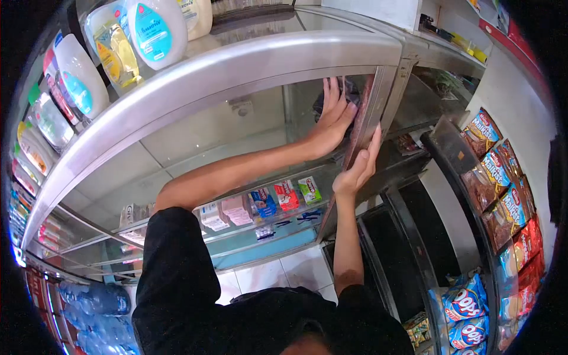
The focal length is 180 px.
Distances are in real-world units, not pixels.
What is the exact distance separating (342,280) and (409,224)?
0.21 metres

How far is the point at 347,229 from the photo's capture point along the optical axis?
34.5 cm

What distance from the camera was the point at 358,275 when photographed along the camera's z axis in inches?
14.24

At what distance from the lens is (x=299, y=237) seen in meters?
0.96

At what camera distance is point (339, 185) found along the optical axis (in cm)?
30.7

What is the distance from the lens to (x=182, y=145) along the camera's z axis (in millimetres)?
665

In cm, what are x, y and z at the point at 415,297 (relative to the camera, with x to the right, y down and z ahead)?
(34.0, 30.2, 30.5)

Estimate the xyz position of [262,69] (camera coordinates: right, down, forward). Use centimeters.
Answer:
(-1.8, -9.5, 13.2)

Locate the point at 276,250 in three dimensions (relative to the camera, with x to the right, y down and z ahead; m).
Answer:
(-0.043, 0.377, 0.947)

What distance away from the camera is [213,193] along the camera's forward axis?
0.909 feet

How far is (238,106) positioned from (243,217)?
393 millimetres

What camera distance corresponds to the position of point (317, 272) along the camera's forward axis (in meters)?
0.99

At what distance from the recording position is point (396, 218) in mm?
385

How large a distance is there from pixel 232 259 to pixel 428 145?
94.7 cm

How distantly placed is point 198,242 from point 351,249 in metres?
0.31

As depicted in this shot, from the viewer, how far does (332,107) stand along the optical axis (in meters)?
0.29
